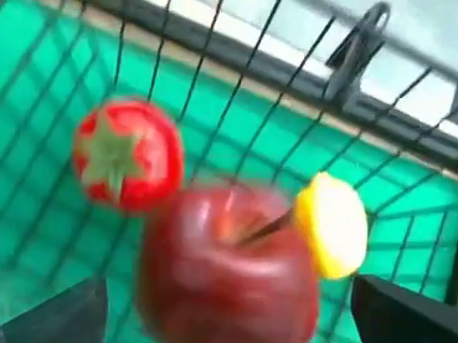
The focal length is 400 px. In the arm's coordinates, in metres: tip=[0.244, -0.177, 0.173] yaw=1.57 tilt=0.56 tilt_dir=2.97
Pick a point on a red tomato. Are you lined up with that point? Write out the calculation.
Red tomato: pixel (125, 153)
Going straight down, the gripper lands at: (202, 296)
Offset right in the image ≈ -0.041 m
Offset up in the image ≈ 0.084 m
Image right, in the arm's axes = (cos(yaw), sin(yaw)) = (cos(1.57), sin(1.57)) = (0.001, 1.000)
Image up, in the arm's axes = (-sin(yaw), cos(yaw)) = (-1.000, 0.001)
Move = offset right × image right + offset up × image up = -0.041 × (0.001, 1.000) + 0.084 × (-1.000, 0.001) = (-0.084, -0.041) m
New position = tip + move = (0.244, -0.177) + (-0.084, -0.041) = (0.160, -0.218) m
Length of the move = √((-0.084)² + (-0.041)²) = 0.093 m
Lined up (within 0.02 m)? 0.093 ≥ 0.02, so no
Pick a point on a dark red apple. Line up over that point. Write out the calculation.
Dark red apple: pixel (226, 277)
Going straight down, the gripper lands at: (202, 296)
Offset right in the image ≈ 0.011 m
Offset up in the image ≈ 0.008 m
Image right, in the arm's axes = (cos(yaw), sin(yaw)) = (cos(1.57), sin(1.57)) = (0.001, 1.000)
Image up, in the arm's axes = (-sin(yaw), cos(yaw)) = (-1.000, 0.001)
Move = offset right × image right + offset up × image up = 0.011 × (0.001, 1.000) + 0.008 × (-1.000, 0.001) = (-0.008, 0.011) m
New position = tip + move = (0.244, -0.177) + (-0.008, 0.011) = (0.236, -0.166) m
Length of the move = √((-0.008)² + 0.011²) = 0.014 m
Already lined up (within 0.02 m)? 0.014 < 0.02, so yes
